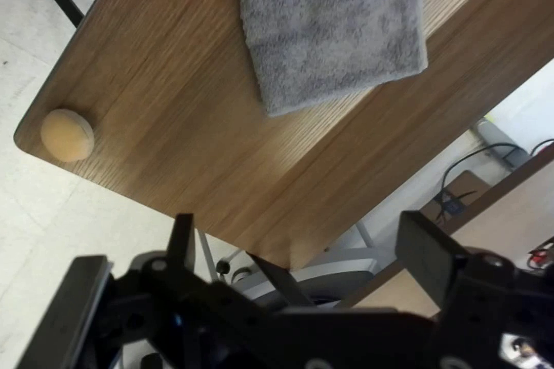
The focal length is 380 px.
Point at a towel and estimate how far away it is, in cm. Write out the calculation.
Position in the image: (336, 46)
Endpoints: (251, 58), (425, 43)
Span in pixels = √((425 - 251)² + (58 - 43)²) = 175 px
Actual span ≈ 16.3 cm
Distance = focal length · actual span / span in pixels = 380 · 16.3 / 175 = 35.4 cm
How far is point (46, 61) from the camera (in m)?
1.02
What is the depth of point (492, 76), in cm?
44.9
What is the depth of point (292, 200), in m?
0.51
